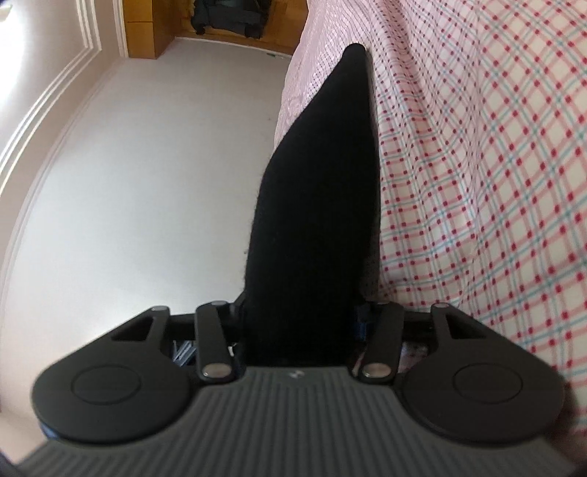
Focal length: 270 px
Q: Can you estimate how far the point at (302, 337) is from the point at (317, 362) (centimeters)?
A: Roughly 1.4cm in a straight line.
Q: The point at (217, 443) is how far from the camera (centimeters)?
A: Roughly 3.8cm from the viewpoint.
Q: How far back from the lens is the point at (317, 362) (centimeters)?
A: I'd estimate 10.8cm.
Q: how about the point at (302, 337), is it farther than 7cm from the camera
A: yep
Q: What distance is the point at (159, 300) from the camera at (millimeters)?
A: Depth: 1643mm.
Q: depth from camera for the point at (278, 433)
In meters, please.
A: 0.042m from the camera.
